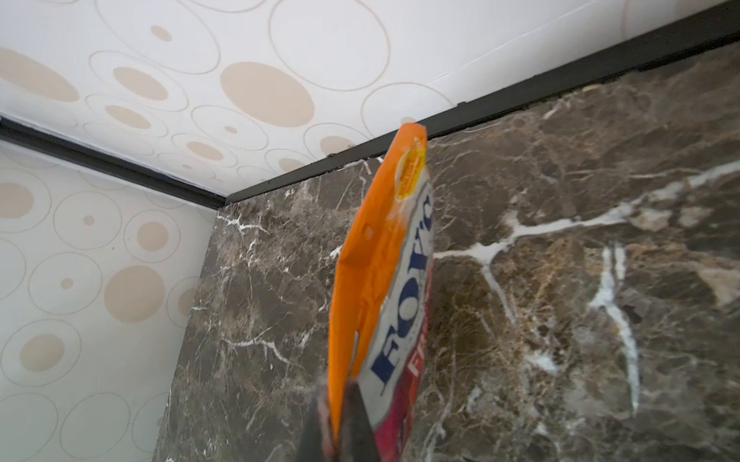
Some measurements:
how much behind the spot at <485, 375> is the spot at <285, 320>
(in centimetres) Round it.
17 centimetres
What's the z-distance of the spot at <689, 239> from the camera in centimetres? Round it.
16 centimetres
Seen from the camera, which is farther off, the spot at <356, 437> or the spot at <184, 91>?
the spot at <184, 91>
